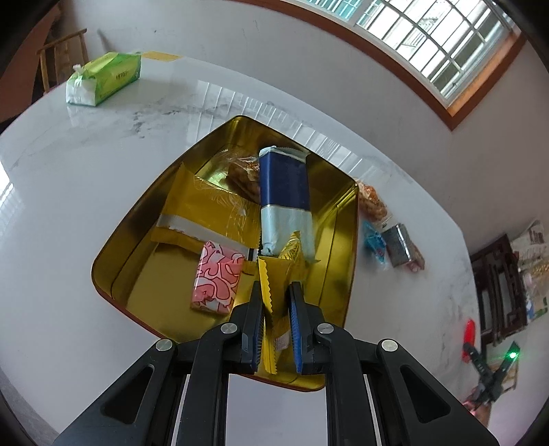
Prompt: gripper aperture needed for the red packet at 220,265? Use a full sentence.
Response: A gripper closing on the red packet at 220,265 needs an opening of about 3 cm.

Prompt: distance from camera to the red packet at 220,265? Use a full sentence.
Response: The red packet at 220,265 lies at roughly 15 cm from the camera.

